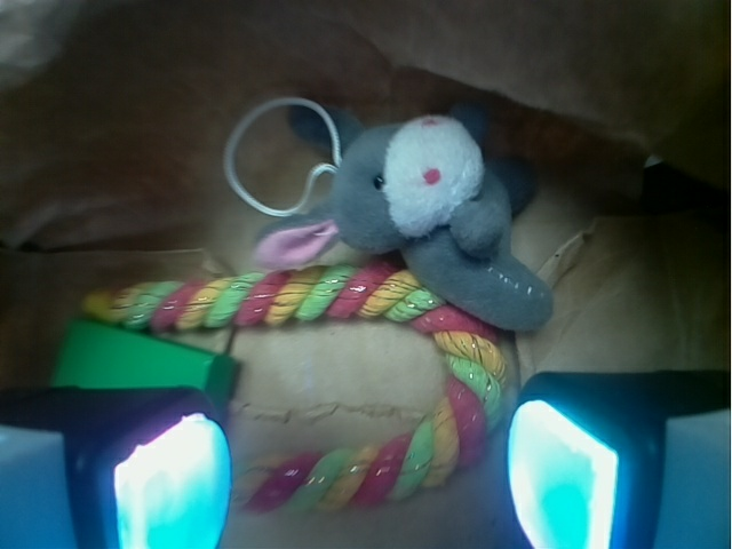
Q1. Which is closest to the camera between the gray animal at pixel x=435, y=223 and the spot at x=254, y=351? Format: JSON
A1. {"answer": "gray animal at pixel x=435, y=223"}

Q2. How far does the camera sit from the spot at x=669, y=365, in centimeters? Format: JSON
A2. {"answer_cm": 10.8}

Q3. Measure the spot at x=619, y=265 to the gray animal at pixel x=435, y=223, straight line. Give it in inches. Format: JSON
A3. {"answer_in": 2.7}

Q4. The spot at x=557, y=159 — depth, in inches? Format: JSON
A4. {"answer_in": 4.7}

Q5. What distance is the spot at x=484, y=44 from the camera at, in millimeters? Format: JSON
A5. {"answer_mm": 79}

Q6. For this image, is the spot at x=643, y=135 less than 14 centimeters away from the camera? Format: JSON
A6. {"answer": true}

